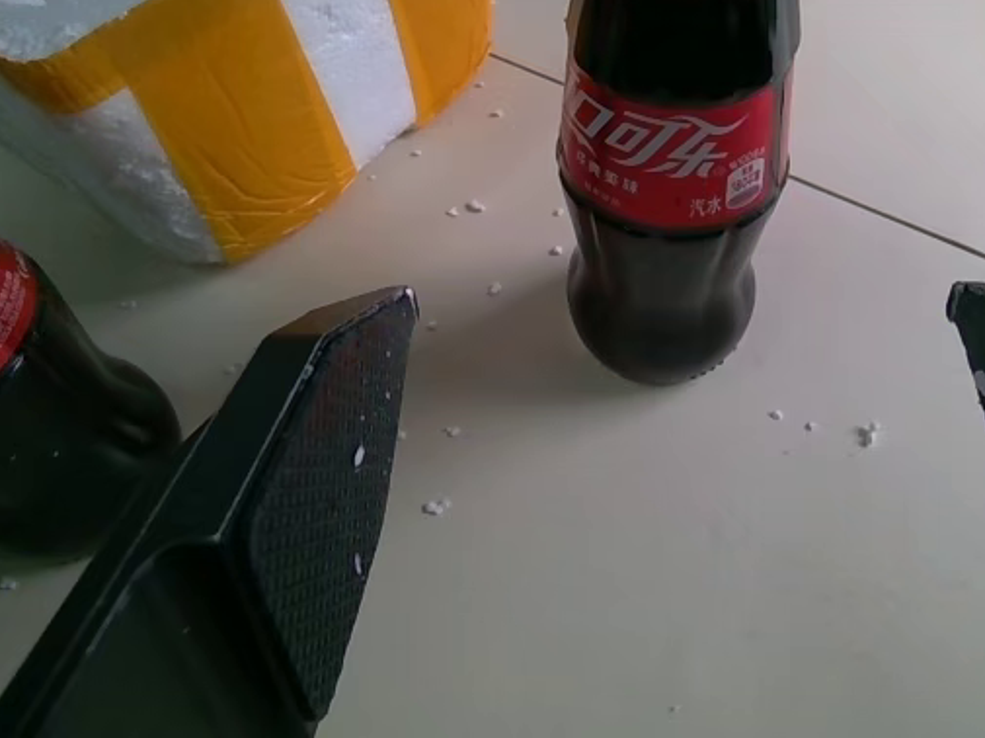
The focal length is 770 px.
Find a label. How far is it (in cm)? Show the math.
Position in the image: (662, 166)
Opposite edges: (561, 142), (785, 161)
Size in pixels = sqrt((785 - 561)^2 + (161 - 142)^2) = 225 px
Real size: about 4.8 cm
Distance = focal length * real size / size in pixels = 770 * 4.8 / 225 = 16.4 cm
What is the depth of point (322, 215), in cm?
27.2
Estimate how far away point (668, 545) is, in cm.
20.1
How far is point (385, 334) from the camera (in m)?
0.09
